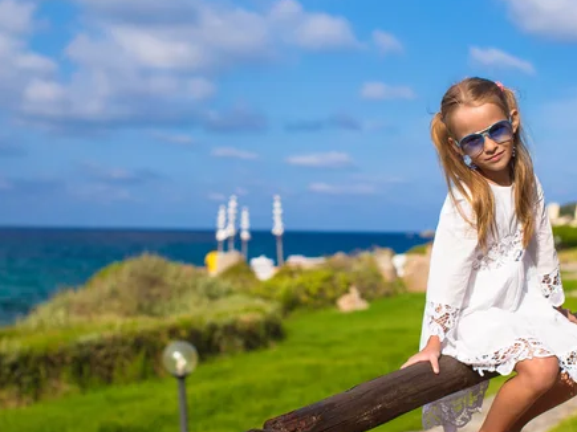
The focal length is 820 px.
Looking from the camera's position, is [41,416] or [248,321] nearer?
[41,416]

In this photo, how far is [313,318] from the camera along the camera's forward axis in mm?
21391

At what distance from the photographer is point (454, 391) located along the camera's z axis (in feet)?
7.59

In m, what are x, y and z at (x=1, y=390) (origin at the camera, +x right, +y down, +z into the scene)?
(-4.35, 2.65, 12.62)

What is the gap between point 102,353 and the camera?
536 inches

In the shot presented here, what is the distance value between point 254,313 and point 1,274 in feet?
170

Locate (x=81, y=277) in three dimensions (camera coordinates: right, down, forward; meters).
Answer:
(-14.70, 4.39, 58.82)

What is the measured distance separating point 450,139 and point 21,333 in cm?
1355

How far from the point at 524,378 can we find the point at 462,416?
28 centimetres

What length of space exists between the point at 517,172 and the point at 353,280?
22.4 metres

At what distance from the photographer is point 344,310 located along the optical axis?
22349mm

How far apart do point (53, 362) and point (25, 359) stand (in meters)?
0.48

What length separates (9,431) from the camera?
424 inches

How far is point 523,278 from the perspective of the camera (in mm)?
2717

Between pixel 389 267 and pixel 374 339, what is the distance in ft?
32.3

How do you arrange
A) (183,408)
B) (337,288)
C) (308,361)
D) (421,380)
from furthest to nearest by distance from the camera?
(337,288) → (308,361) → (183,408) → (421,380)

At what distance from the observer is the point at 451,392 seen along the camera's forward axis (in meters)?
2.31

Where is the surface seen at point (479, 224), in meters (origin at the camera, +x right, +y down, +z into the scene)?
(0.60, 0.03, 2.55)

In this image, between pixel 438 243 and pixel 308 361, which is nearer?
pixel 438 243

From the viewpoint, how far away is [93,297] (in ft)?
57.7

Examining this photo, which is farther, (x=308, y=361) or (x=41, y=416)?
(x=308, y=361)

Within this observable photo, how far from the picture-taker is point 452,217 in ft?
8.45

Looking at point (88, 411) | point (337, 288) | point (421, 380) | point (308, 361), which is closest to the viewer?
point (421, 380)
